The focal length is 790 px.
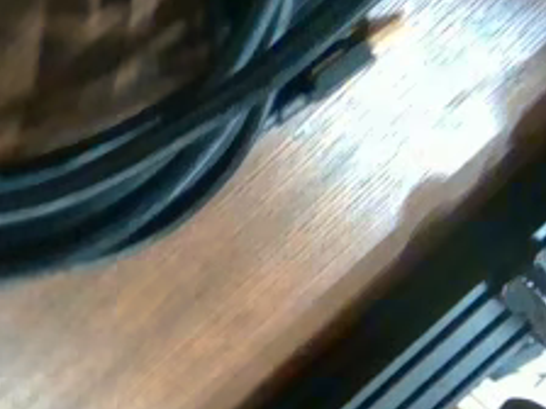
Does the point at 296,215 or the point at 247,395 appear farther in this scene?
the point at 247,395

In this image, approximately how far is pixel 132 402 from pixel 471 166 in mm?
129

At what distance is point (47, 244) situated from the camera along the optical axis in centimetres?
14.9

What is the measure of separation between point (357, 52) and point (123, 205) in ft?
0.228

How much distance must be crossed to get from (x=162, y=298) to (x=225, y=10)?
97 mm

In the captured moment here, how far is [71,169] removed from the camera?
0.137 metres

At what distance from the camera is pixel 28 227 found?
0.479ft

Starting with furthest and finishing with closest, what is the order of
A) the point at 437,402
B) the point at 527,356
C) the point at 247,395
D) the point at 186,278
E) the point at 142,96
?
the point at 527,356
the point at 437,402
the point at 247,395
the point at 186,278
the point at 142,96

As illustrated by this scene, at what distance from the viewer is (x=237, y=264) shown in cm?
22.8

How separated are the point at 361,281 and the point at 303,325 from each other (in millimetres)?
24

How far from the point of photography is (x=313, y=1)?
0.523 ft

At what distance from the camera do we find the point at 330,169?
228 mm

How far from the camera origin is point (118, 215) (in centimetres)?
15.4

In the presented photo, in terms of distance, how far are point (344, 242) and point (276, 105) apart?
7.9 centimetres

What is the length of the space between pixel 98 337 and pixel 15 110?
0.078 m

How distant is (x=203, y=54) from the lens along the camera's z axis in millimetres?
178

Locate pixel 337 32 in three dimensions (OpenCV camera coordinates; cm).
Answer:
(1.1, -2.9, 13.8)

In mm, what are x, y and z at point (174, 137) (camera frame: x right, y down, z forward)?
(-17, -12, 136)

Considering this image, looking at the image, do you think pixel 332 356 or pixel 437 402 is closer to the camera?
pixel 332 356

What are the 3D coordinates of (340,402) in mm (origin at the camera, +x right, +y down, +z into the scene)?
(20, 64, 270)

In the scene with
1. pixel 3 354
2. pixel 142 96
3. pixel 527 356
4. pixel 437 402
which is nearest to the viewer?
pixel 142 96

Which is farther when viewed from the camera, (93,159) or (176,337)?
(176,337)

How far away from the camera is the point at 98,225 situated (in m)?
0.153
